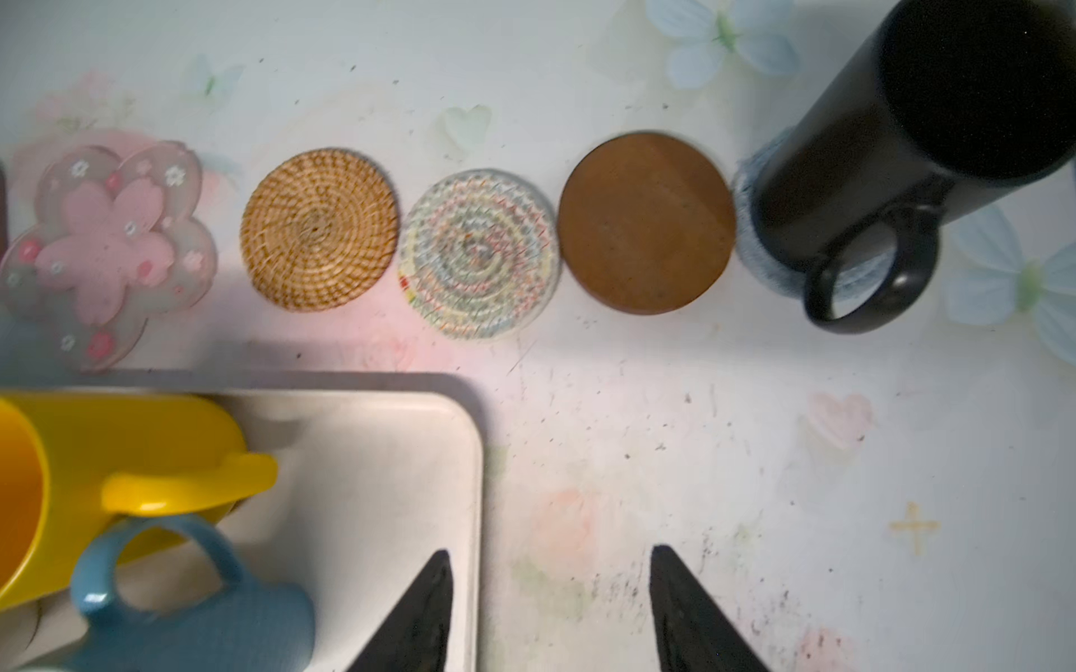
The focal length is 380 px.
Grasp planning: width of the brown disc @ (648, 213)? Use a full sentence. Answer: The brown disc @ (648, 213) is roughly 112 mm across.
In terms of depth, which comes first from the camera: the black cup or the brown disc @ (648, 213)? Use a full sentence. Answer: In the comparison between the black cup and the brown disc @ (648, 213), the closer to the camera is the black cup.
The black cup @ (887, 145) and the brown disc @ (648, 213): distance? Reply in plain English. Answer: Straight-line distance, the black cup @ (887, 145) to the brown disc @ (648, 213): 116 mm.
